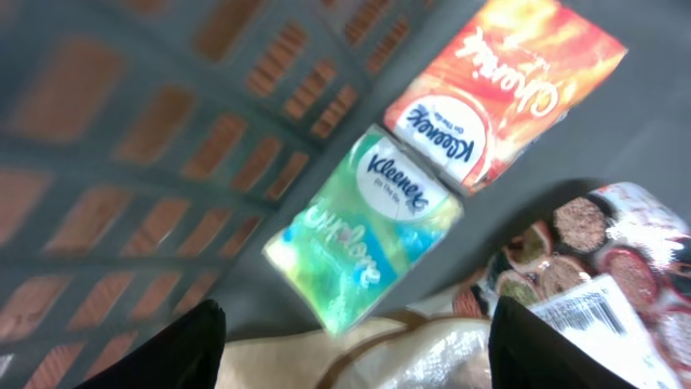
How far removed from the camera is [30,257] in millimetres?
98

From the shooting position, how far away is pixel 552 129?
0.151 m

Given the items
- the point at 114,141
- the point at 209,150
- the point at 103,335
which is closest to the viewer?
the point at 114,141

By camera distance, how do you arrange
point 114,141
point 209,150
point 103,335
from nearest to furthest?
point 114,141 < point 209,150 < point 103,335

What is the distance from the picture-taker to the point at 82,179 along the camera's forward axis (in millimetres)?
94

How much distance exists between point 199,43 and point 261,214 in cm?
9.0

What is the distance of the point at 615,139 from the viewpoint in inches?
5.65

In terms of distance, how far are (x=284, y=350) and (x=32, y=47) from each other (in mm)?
150

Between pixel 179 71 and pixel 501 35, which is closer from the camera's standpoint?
pixel 179 71

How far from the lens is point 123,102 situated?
0.088m

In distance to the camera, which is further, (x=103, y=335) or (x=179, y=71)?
(x=103, y=335)

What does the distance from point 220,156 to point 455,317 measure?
0.109m

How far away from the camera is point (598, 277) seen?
117 millimetres

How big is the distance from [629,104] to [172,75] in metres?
0.171

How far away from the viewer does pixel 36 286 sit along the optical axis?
10.5 cm

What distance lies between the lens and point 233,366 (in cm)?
16.6

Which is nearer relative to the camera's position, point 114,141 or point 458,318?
point 114,141

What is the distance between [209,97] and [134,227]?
5.2 cm

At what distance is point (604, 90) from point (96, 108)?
0.182 m

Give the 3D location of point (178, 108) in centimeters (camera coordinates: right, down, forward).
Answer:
(-4.8, -2.5, 10.0)

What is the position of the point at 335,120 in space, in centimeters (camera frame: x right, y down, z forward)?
(-0.5, -3.4, 15.9)

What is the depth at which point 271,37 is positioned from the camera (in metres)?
0.107

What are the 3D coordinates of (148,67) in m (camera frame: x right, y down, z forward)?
(-0.049, -0.032, 0.087)
